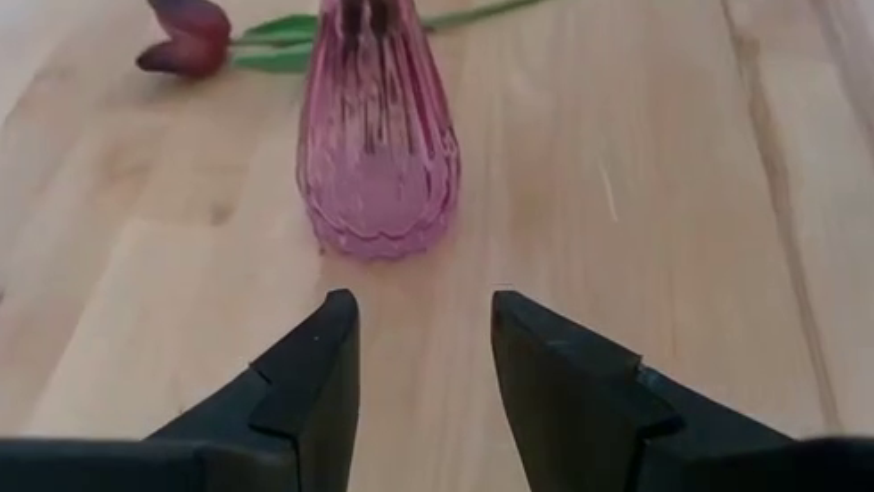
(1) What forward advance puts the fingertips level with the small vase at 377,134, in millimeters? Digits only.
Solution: 106
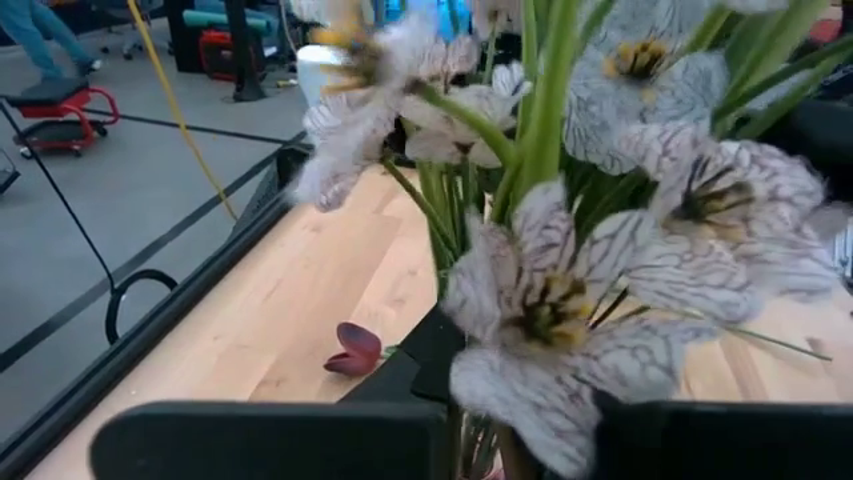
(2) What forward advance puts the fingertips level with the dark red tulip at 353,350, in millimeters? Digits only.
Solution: 226
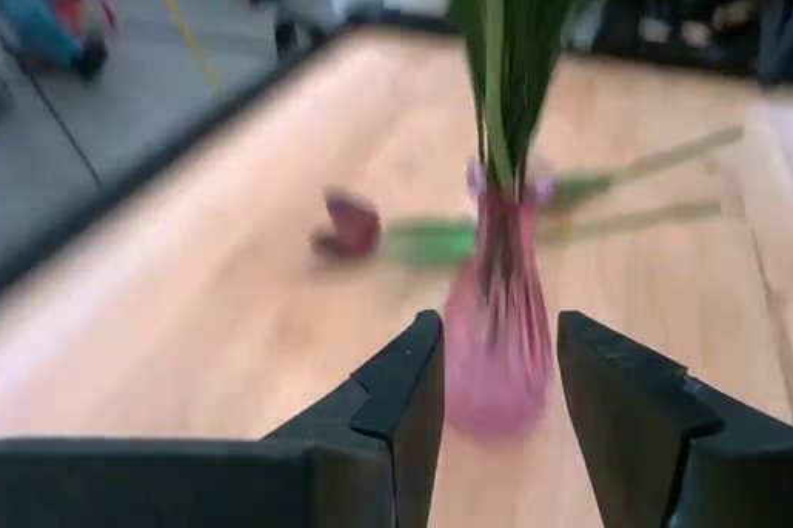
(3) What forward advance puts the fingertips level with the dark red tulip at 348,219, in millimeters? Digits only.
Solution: 248
